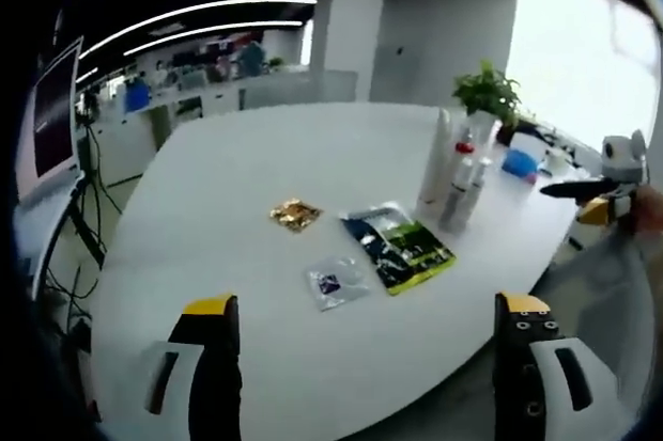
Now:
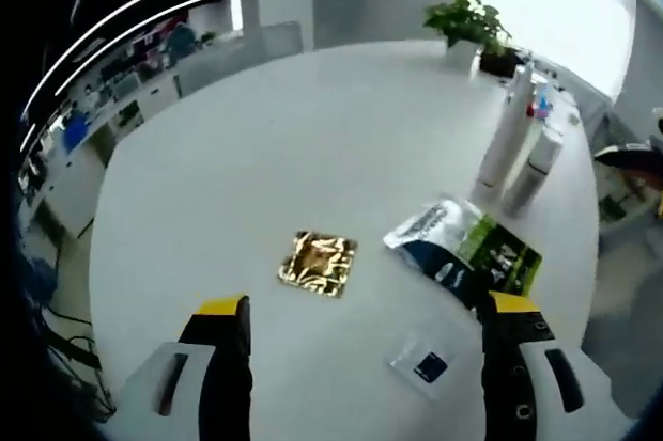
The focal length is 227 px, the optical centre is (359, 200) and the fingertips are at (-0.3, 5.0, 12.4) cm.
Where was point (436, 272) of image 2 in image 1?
[362, 238]
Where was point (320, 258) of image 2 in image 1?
[297, 212]
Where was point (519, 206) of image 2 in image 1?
[446, 220]
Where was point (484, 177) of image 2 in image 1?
[422, 195]
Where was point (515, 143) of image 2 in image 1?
[444, 169]
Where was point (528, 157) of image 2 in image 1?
[452, 179]
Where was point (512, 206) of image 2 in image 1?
[441, 219]
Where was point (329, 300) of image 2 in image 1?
[291, 232]
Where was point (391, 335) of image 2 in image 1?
[316, 258]
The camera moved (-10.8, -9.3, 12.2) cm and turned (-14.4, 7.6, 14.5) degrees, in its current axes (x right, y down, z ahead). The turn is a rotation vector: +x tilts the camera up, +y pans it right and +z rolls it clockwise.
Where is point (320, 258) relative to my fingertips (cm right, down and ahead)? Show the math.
Match in image 1: (297, 212)
Lens distortion: small
Corrected for the turn = (297, 212) rotated by (14.4, -7.6, -14.5) degrees = (261, 174)
Shift in y = 174 − 258 = -84 px
Pixels from centre = 174 − 200 = -26 px
Depth = (focal length × move down − pixels from centre × move ahead) / shift = (227 × (-9.3) − (-26) × 12.2) / (-84) = (-2111.1 − (-317.2)) / (-84) = -1793.9 / (-84) = 21.4 cm
Right of the camera ≈ -3.8 cm
Down from the camera ≈ 5.5 cm
Offset = (right, down, depth) − fingertips = (-3.8, 5.5, 21.4) − (-0.3, 5.0, 12.4) = (-3.5, 0.5, 9.0) cm
Is that point where the fingertips would close? no
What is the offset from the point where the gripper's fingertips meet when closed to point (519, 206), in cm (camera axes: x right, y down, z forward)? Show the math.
Match in image 1: (446, 220)
Lens distortion: too large to triangulate
Depth by eye ≈ 22.4 cm
Right of the camera ≈ 19.3 cm
Down from the camera ≈ 0.7 cm
Offset = (right, down, depth) − fingertips = (19.3, 0.7, 22.4) − (-0.3, 5.0, 12.4) = (19.6, -4.3, 10.0) cm
Is that point where the fingertips would close? no
